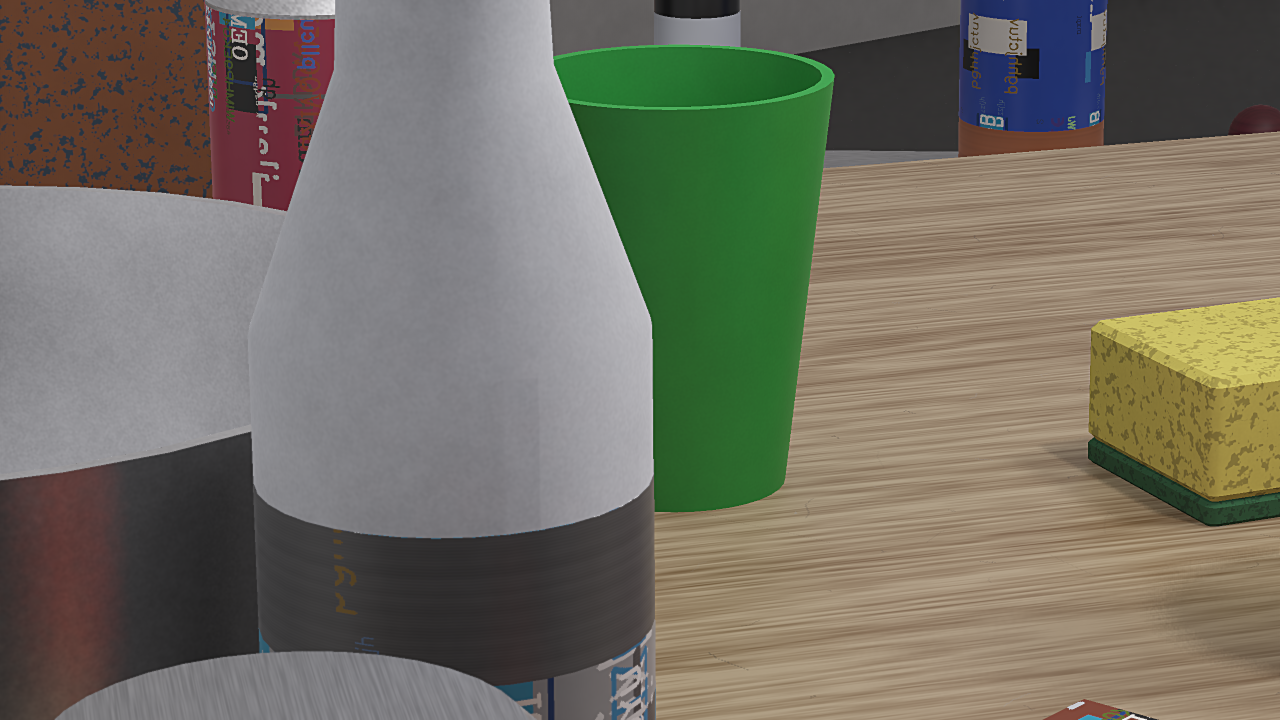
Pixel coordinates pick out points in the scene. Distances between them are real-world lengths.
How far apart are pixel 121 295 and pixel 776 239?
20.0 cm

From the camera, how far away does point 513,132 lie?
520 mm

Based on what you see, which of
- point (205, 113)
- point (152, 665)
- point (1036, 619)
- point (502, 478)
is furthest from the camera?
point (205, 113)

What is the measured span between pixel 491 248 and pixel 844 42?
453.4cm

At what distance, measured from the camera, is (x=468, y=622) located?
1.720 ft

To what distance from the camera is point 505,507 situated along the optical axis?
1.708ft

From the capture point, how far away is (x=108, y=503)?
21.94 inches

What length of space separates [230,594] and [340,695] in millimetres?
136

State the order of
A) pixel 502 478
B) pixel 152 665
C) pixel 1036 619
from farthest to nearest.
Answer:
1. pixel 1036 619
2. pixel 152 665
3. pixel 502 478

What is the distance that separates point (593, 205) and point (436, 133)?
28mm

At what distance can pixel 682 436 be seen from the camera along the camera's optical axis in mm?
885

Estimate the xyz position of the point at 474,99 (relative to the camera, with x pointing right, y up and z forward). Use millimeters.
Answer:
(-23, 37, 517)

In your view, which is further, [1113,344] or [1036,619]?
[1113,344]

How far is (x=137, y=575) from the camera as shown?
0.563m

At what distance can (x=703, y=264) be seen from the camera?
0.869 m

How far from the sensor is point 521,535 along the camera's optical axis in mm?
523

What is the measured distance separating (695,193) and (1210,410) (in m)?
0.133

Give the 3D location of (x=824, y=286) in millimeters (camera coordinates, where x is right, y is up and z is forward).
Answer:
(55, 22, 1097)

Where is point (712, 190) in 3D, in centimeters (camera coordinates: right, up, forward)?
(1.7, 4.0, 86.2)

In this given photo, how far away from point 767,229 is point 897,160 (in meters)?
1.428

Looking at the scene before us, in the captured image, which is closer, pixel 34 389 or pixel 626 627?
pixel 626 627

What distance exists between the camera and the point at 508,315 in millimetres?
517

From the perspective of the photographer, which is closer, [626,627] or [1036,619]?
[626,627]
